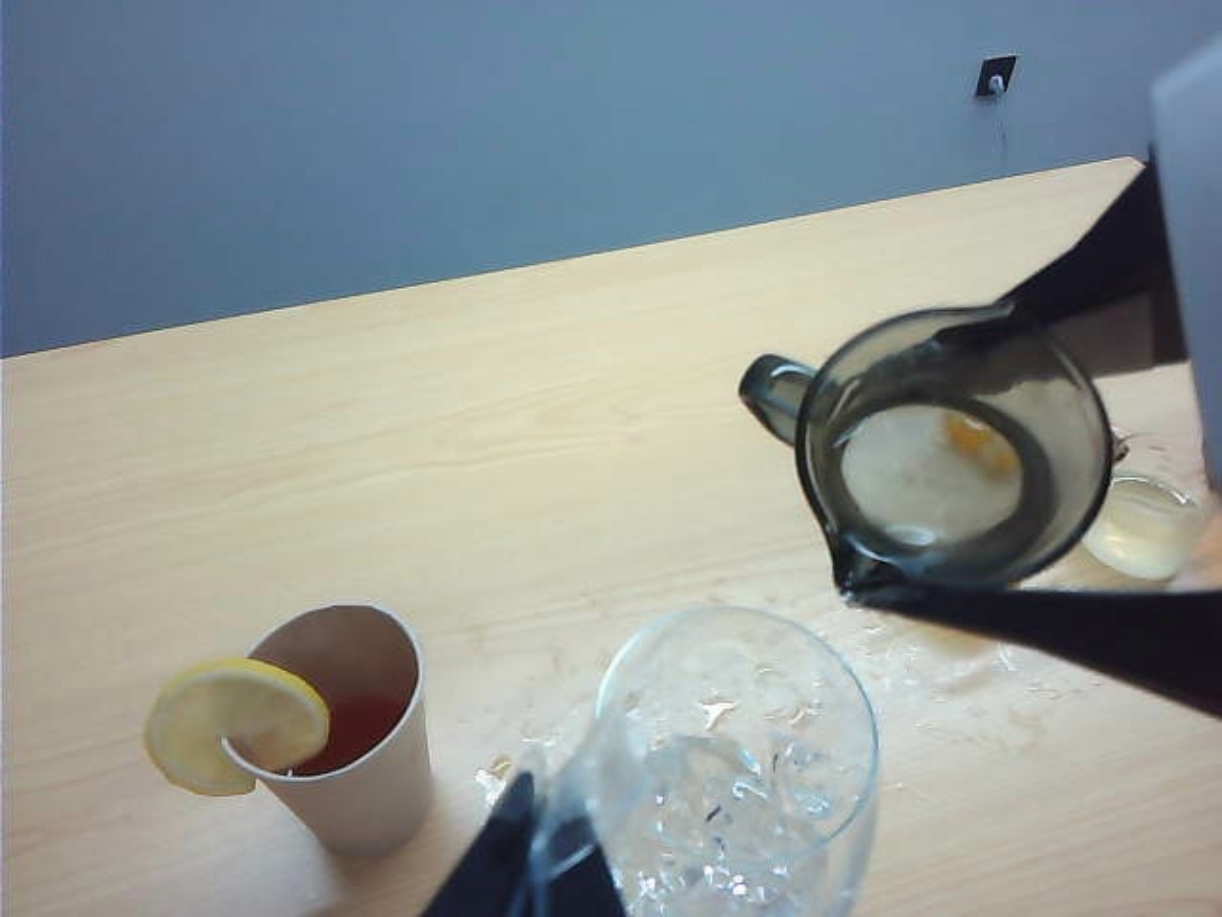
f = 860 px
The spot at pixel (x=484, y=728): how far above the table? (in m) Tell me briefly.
Relative to the table, the height of the spot at pixel (x=484, y=728) is 0.000m.

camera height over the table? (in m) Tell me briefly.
The camera is 0.379m above the table.

